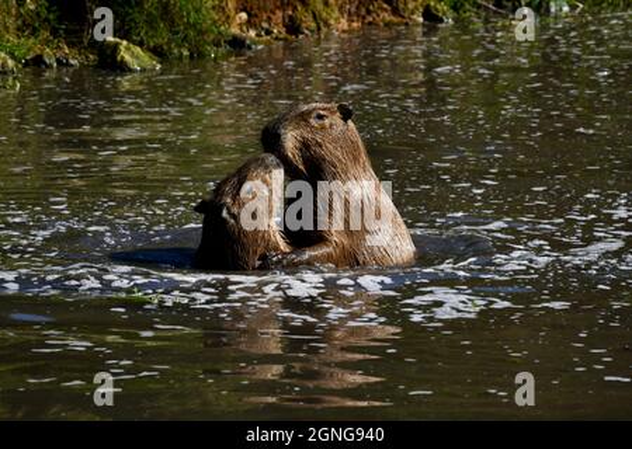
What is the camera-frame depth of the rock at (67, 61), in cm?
2101.6
